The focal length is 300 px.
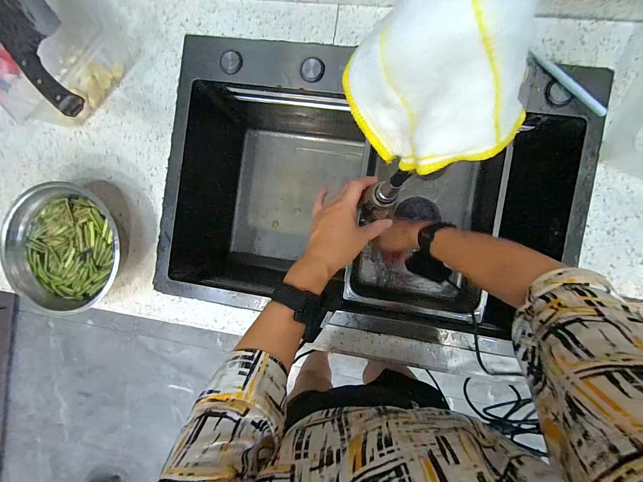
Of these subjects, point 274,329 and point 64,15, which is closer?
point 274,329

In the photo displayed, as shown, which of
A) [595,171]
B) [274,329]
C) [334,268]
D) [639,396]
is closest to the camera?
[639,396]

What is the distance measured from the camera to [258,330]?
1.096 feet

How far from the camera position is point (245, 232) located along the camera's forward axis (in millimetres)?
735

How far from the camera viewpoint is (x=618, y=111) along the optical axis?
17.20 inches

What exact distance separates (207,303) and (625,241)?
2.230 ft

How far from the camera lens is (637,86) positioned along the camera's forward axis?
431mm

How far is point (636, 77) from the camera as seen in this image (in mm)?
430

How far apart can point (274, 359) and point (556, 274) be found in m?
0.294

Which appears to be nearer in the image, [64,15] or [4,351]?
[64,15]

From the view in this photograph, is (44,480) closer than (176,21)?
No

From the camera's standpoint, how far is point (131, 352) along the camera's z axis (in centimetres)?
142.4

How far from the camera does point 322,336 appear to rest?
1.640 feet

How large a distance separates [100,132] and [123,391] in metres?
1.345

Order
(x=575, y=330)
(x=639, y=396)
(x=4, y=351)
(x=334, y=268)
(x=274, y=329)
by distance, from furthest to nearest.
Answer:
(x=4, y=351) → (x=334, y=268) → (x=274, y=329) → (x=575, y=330) → (x=639, y=396)

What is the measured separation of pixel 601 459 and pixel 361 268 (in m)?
0.454

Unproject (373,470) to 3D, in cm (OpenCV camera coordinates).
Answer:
(3.9, 17.2, 22.0)

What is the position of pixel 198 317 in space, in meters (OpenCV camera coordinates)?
(-0.218, 0.138, 0.532)

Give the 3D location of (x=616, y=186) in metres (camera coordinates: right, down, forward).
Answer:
(0.447, -0.082, 0.442)

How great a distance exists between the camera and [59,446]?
1383 millimetres

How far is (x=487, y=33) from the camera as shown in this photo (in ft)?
0.360

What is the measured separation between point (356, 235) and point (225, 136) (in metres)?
0.415

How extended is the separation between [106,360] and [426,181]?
5.381 ft
